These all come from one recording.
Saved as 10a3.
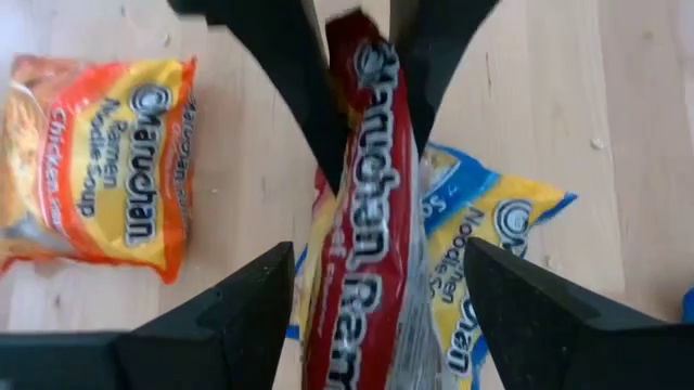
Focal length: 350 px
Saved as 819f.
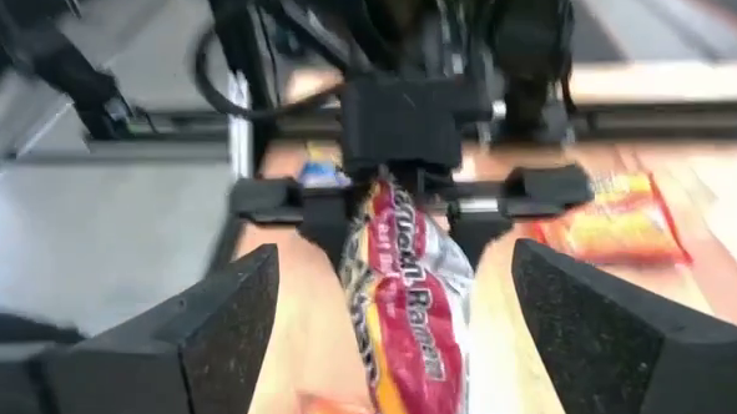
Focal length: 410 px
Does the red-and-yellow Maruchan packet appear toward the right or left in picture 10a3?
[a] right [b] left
b
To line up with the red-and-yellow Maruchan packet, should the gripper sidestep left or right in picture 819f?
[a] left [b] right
b
